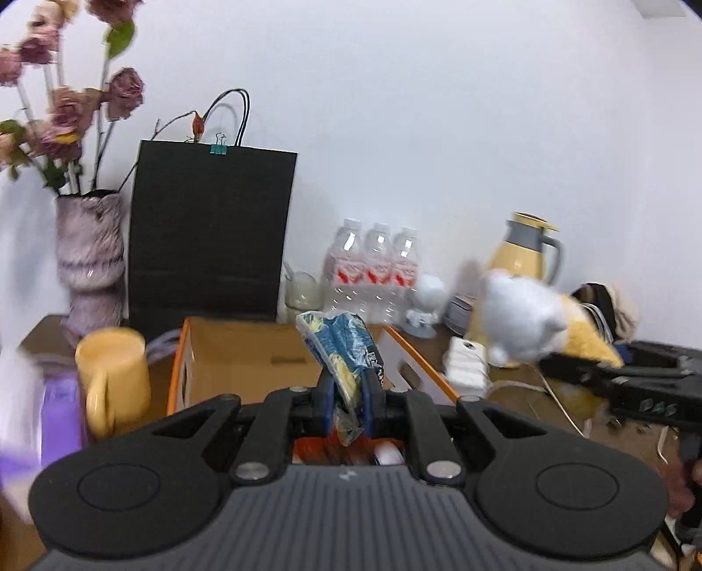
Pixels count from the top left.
From the camera's viewpoint, is the open cardboard box @ <246, 352> closer in than the yellow thermos jug @ <522, 251>? Reply YES or NO.
=> YES.
Depth of the black paper bag @ <211, 237> from the viewer? Tell me briefly.
=> The depth is 18.1 in.
What's the camera depth reading for the crinkled blue-and-yellow snack packet @ <345, 352>? Tell me briefly.
=> About 5.5 in from the camera.
What's the distance to the wooden counter @ <518, 391> from the camera position? Tell me briefly.
=> Looks like 21.3 in.
What's the range from the camera to point <260, 374>? Tell me briefly.
=> The camera is 18.5 in from point <260, 374>.
Along the viewing direction, how far away is the yellow mug @ <114, 378>? Tell me briefly.
=> That's 11.2 in.
